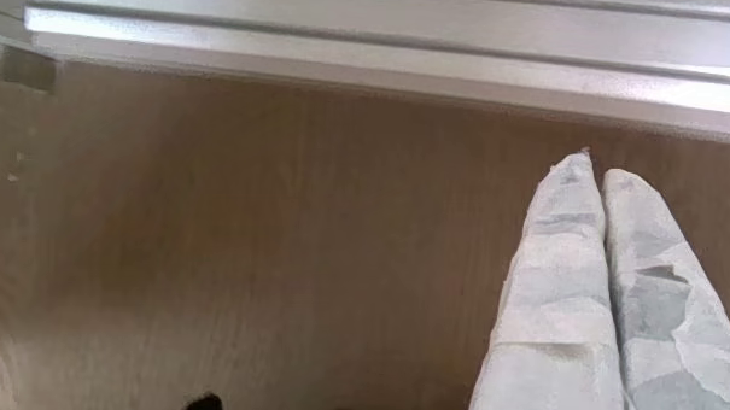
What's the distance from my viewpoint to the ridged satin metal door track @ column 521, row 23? 0.547 metres.
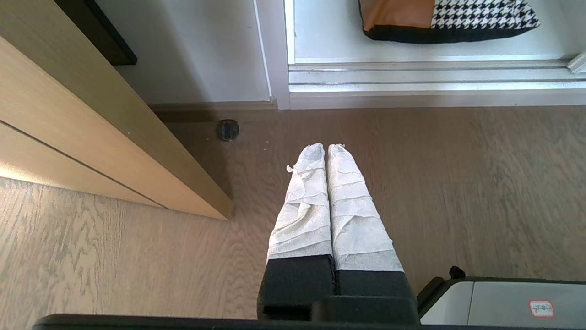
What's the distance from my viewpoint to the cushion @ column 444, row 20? 0.720 metres.
